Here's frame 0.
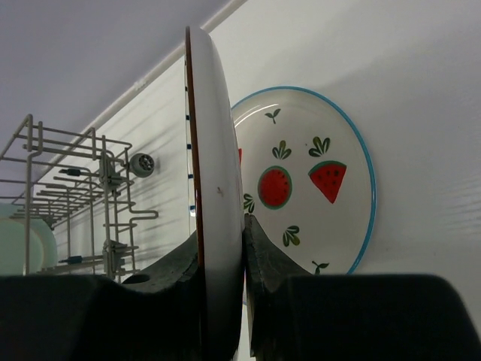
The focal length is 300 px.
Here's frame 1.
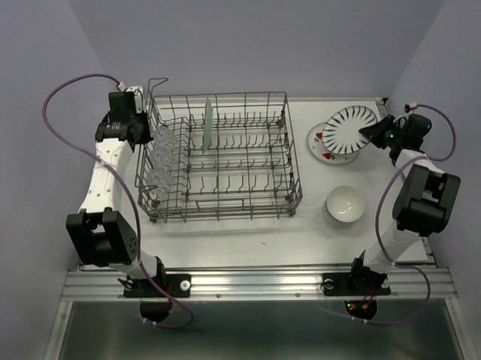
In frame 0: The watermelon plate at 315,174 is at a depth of 26.2 centimetres.
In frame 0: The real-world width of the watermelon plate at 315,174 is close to 3.0 centimetres.
